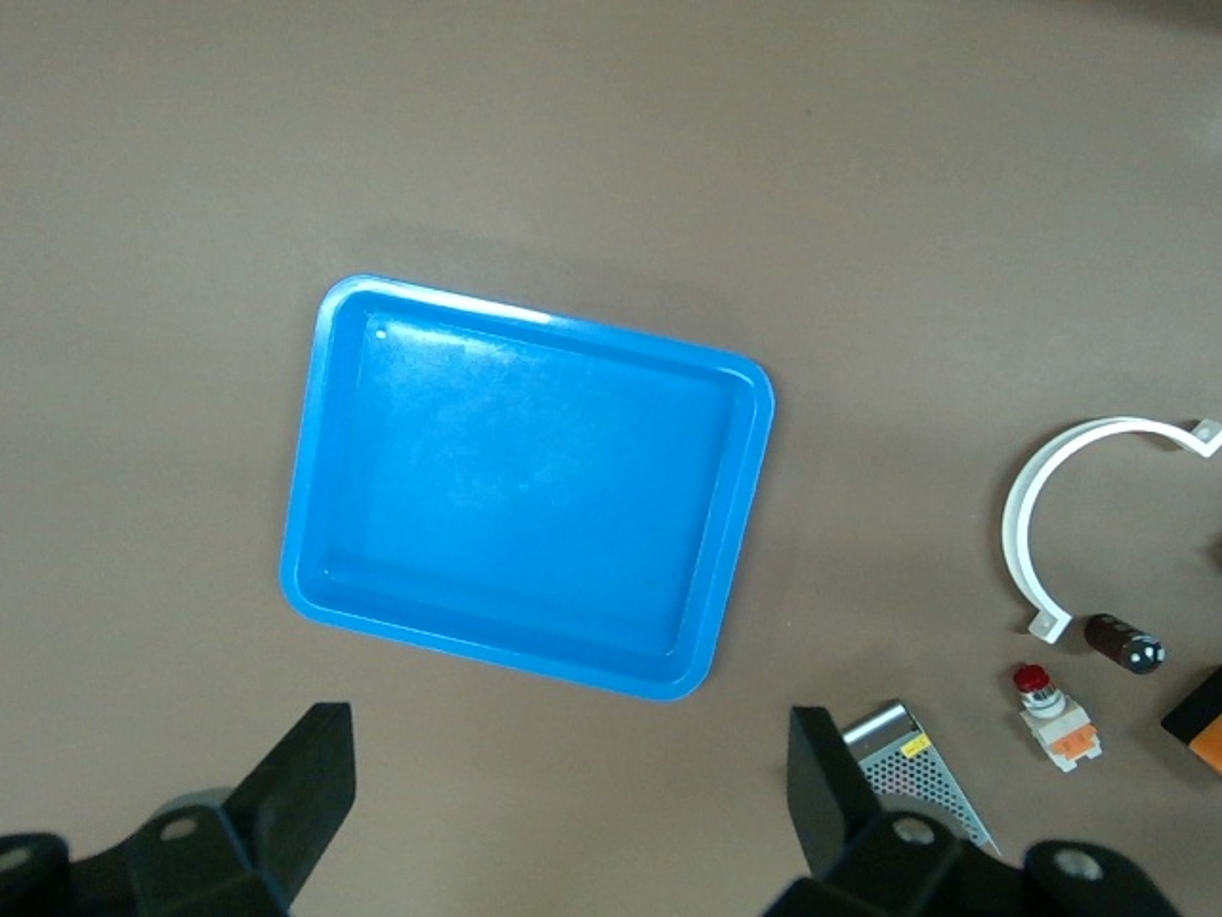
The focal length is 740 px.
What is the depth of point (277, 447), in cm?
57.2
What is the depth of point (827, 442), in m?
0.555
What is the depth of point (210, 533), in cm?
58.4
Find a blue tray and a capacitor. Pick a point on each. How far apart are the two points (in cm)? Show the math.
Blue tray: pixel (524, 482), depth: about 56.7 cm
Capacitor: pixel (1131, 648), depth: about 51.4 cm
Offset in the image plane: about 44.7 cm
Depth offset = 56.7 - 51.4 = 5.3 cm
Distance = sqrt(offset in the image plane^2 + depth offset^2) = sqrt(44.7^2 + 5.3^2) = 45.0 cm
